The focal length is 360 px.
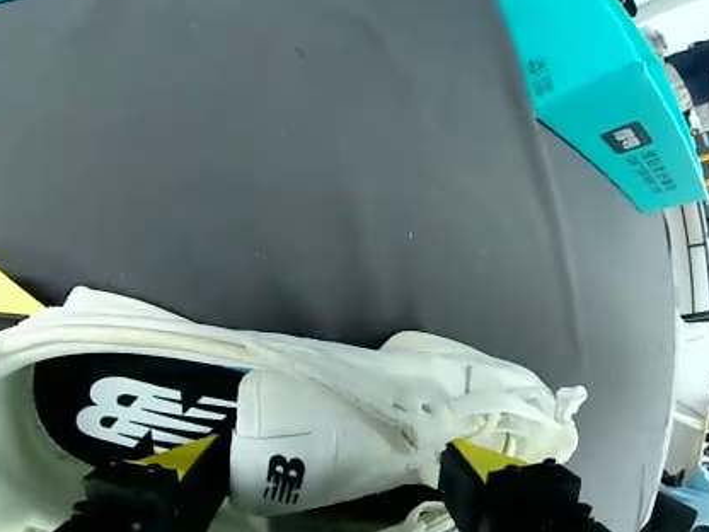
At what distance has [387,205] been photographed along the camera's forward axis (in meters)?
0.211

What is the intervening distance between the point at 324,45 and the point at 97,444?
25.6 cm

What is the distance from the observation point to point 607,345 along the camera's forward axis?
13.07 inches

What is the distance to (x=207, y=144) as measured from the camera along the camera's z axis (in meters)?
0.167

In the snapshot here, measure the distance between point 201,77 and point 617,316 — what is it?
479 millimetres

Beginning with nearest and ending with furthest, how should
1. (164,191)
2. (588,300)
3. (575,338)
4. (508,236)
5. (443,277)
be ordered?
(164,191) → (443,277) → (508,236) → (575,338) → (588,300)

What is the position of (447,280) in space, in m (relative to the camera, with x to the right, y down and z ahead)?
(0.059, 0.008, 0.223)

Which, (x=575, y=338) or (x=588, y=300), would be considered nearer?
(x=575, y=338)

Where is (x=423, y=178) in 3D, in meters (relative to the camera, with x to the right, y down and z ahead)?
(0.045, -0.058, 0.227)

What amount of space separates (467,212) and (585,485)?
347mm

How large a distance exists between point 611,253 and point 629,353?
143 mm

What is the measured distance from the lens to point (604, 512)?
12.79 inches

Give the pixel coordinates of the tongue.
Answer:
(312, 440)

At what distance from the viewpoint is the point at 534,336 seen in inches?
10.25

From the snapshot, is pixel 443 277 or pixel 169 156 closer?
pixel 169 156

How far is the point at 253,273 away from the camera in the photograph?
16.8cm

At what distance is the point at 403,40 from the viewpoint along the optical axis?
0.807 feet

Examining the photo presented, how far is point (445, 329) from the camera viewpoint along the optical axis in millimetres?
217
